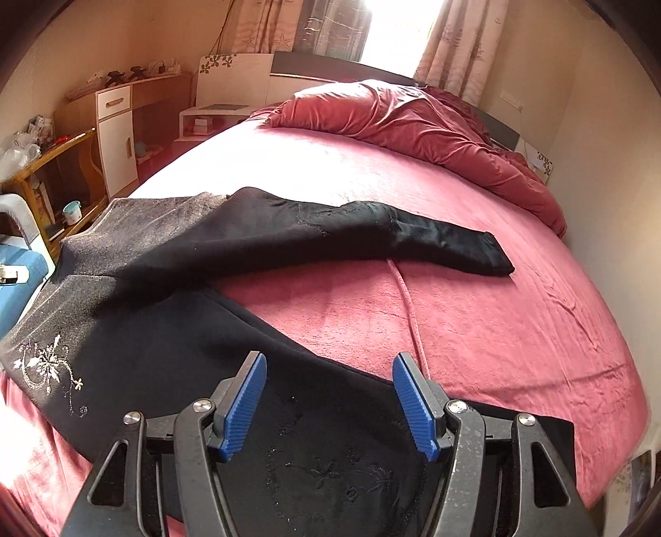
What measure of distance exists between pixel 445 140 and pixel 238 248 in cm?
105.0

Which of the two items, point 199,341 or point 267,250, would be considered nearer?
point 199,341

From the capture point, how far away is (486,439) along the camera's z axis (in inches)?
2.40

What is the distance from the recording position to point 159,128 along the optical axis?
4.605 feet

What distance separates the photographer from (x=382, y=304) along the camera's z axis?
1.014 feet

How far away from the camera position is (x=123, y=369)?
18.1cm

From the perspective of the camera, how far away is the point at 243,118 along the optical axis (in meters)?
1.321

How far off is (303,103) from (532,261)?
100.6 cm

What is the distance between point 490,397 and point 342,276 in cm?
25.1

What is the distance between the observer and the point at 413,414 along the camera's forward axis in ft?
0.277

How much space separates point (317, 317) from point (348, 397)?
0.097 m

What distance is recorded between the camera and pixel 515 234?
649 millimetres

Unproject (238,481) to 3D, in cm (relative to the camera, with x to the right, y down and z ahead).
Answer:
(-7.2, 15.7, 15.1)

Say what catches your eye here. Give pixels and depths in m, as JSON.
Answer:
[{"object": "pink bed", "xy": [475, 331], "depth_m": 0.313}]

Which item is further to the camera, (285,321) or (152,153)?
(152,153)

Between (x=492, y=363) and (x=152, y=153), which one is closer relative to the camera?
(x=492, y=363)

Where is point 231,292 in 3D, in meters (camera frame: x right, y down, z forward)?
(-0.111, 0.006, 0.277)

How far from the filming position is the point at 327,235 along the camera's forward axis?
1.082 ft
